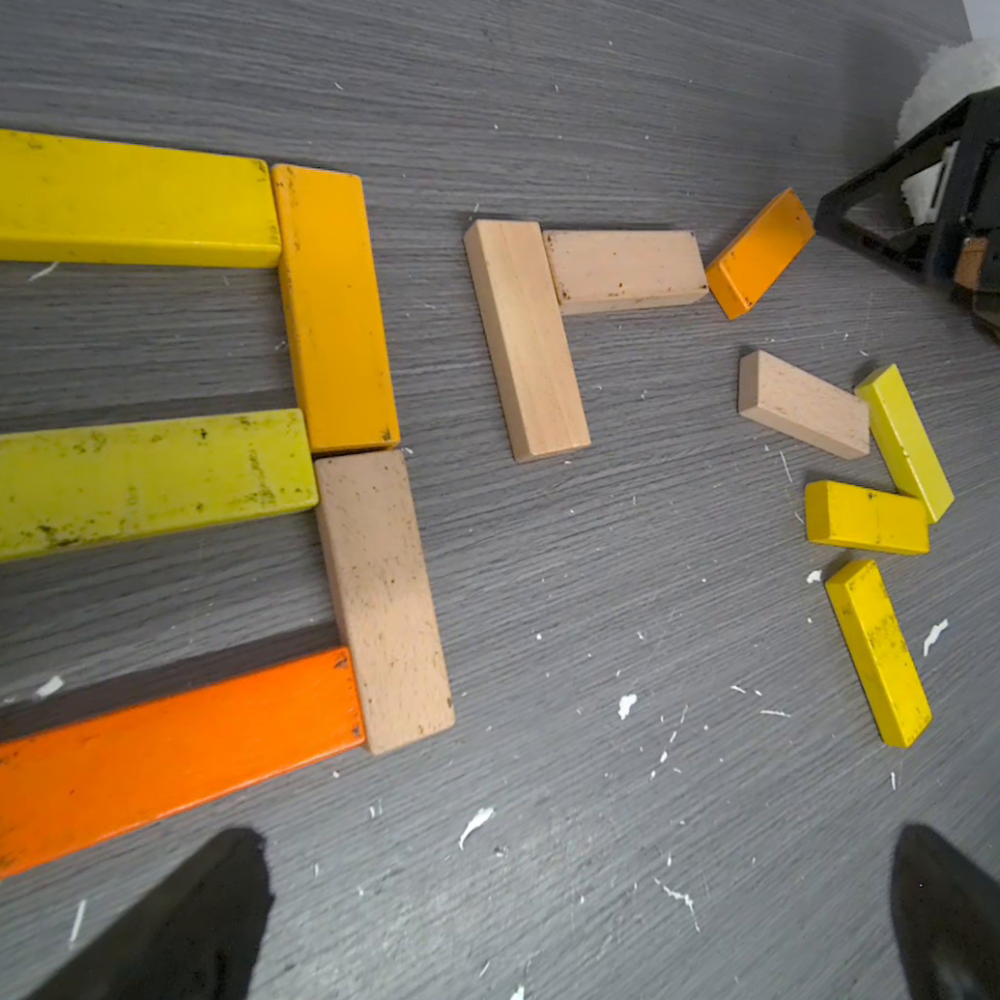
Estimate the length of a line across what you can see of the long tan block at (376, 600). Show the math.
Actual size ≈ 3.1 cm
Edges: (335, 608), (430, 590)
Apparent size = √((430 − 335)² + (608 − 590)²) = 97 px
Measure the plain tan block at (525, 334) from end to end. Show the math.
Actual size ≈ 8.9 cm
Edges: (500, 221), (553, 454)
Apparent size = √((553 − 500)² + (454 − 221)²) = 239 px
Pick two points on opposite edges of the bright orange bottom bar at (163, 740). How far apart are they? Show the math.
Actual size ≈ 2.8 cm
Edges: (152, 702), (184, 808)
Apparent size = √((184 − 152)² + (808 − 702)²) = 111 px
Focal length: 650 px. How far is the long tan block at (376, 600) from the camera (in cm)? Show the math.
Depth = focal length × actual size ÷ apparent size = 650 × 3.1 ÷ 97 = 20.8 cm
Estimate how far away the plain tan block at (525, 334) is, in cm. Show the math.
Depth = focal length × actual size ÷ apparent size = 650 × 8.9 ÷ 239 = 24.2 cm
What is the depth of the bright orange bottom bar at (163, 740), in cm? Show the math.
Depth = focal length × actual size ÷ apparent size = 650 × 2.8 ÷ 111 = 16.4 cm
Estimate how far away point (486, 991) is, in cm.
22.3
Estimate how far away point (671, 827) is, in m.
0.274
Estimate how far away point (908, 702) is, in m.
0.350
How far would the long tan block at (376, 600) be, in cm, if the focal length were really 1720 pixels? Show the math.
Depth = focal length × actual size ÷ apparent size = 1720 × 3.1 ÷ 97 = 55.0 cm
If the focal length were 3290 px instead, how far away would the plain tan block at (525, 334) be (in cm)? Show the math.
Depth = focal length × actual size ÷ apparent size = 3290 × 8.9 ÷ 239 = 122.5 cm
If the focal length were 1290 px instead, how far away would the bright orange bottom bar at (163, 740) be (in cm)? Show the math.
Depth = focal length × actual size ÷ apparent size = 1290 × 2.8 ÷ 111 = 32.5 cm
